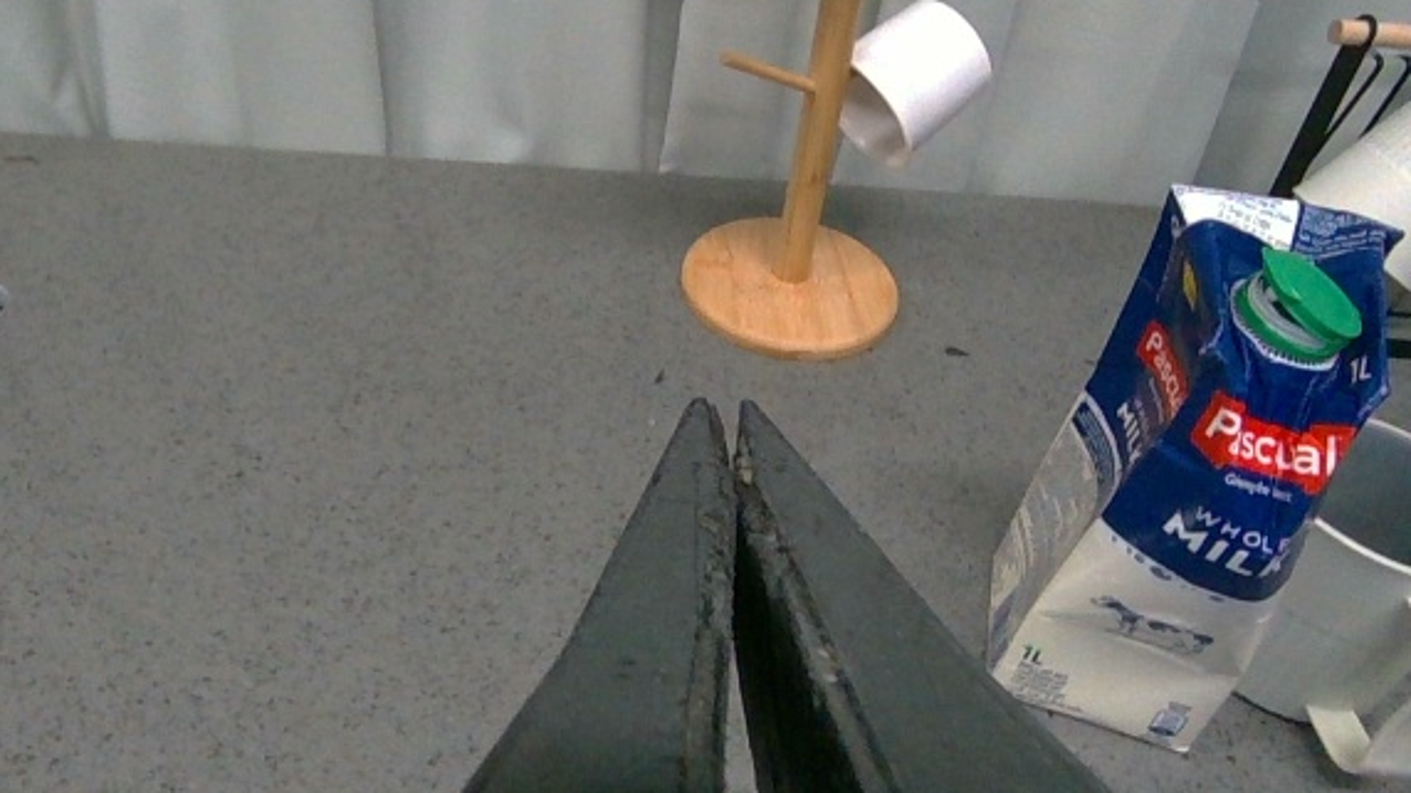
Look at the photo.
Query: Regardless of apparent size in the photo, which is smaller, the carton near 1145,559 or the smooth white mug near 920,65?
Result: the smooth white mug
Query: Is the smooth white mug positioned nearer to the camera than the carton near 1145,559, or farther away from it? Answer with closer or farther.
Result: farther
Query: To get the carton near 1145,559 onto the smooth white mug, is the required image direction down or up?
Result: up
Query: Keeping the camera still, which direction would the smooth white mug have to move to be centred left-to-right in the image? Answer left or right.
Result: left
